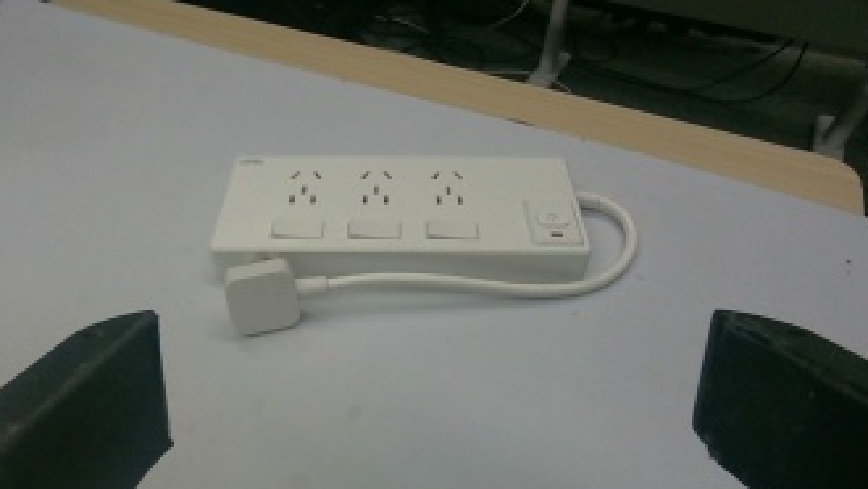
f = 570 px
Q1. Need depth of the plug from the camera. Give it in meters. If something is missing from the image, reply "null".
A1. 0.294

